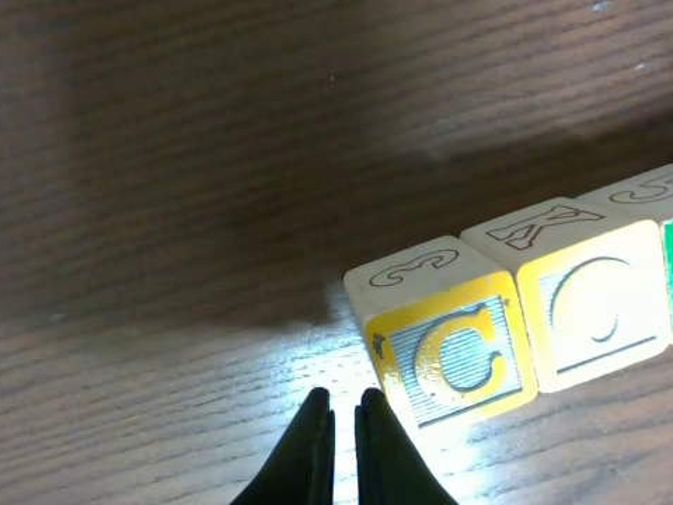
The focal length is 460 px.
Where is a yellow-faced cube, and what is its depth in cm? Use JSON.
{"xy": [579, 251], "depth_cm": 8.5}
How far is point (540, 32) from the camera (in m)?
0.10
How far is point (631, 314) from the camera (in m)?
0.09
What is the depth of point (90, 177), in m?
0.10
